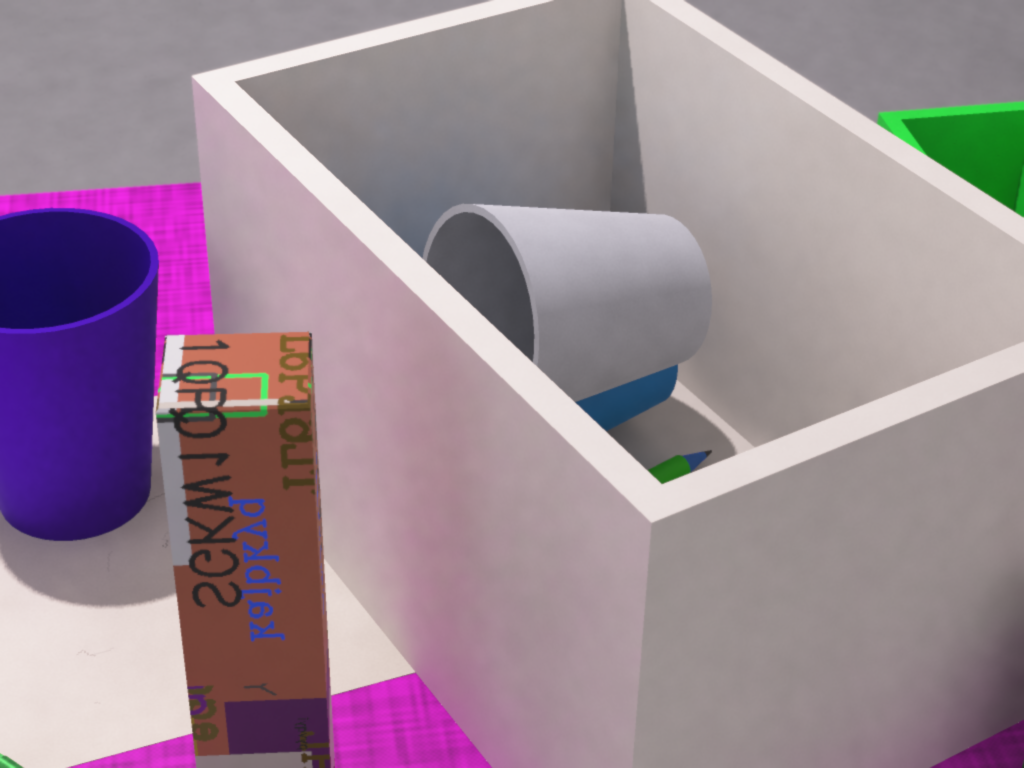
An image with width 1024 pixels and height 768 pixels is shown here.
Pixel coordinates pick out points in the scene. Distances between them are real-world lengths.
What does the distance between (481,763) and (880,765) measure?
0.452 feet

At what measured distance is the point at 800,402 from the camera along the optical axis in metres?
0.780

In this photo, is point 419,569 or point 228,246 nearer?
point 419,569

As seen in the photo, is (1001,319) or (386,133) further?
(386,133)

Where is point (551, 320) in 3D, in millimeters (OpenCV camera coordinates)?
(14, -22, 665)

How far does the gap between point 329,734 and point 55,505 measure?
0.644ft

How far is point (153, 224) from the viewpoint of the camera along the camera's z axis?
37.87 inches

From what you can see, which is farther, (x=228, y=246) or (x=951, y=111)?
(x=951, y=111)

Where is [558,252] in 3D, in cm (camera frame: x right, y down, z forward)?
(1.6, -4.6, 67.5)

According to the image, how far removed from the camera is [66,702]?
2.286 feet

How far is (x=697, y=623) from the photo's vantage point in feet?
1.828

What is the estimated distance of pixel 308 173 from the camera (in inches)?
26.30

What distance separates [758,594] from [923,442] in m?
0.067

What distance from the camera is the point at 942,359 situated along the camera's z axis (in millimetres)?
694

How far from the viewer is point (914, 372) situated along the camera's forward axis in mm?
710

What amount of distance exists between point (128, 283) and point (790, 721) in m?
0.320

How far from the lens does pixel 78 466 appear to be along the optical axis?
74.2cm
